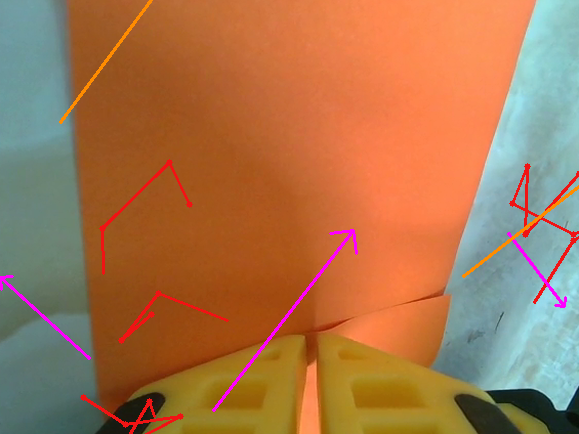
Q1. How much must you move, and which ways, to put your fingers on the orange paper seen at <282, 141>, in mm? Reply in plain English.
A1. The gripper-frame move from the fingertips to the orange paper seen at <282, 141> is 5 millimeters left, 51 millimeters up and 2 millimeters back.

